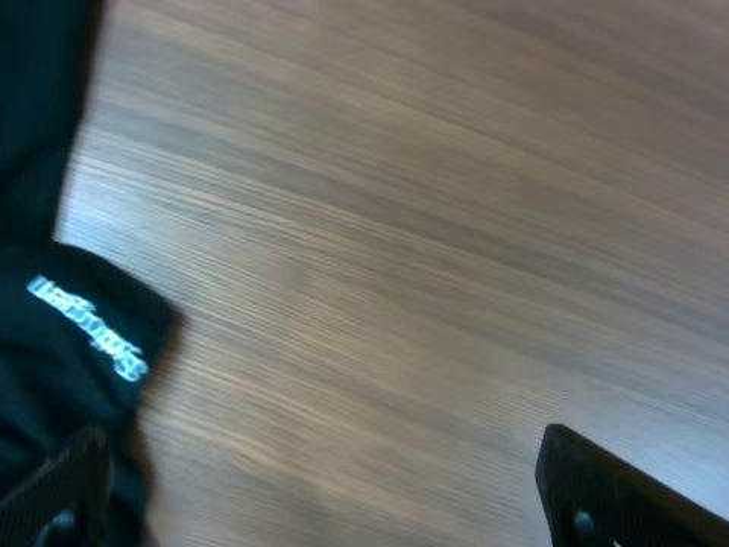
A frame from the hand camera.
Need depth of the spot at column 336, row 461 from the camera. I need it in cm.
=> 23.1
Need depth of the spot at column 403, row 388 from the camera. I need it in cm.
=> 24.5
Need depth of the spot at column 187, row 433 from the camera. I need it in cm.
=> 21.8
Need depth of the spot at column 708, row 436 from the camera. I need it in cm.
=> 27.9
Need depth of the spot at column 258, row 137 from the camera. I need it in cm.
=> 25.0
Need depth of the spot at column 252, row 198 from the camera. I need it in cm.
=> 24.3
